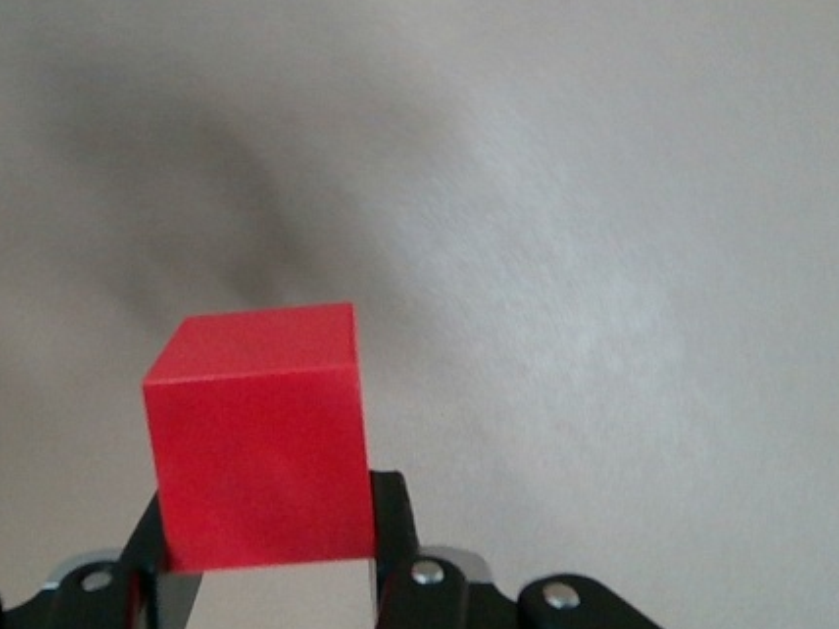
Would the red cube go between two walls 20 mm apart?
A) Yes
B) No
B
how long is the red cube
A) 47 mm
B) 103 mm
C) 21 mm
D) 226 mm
A
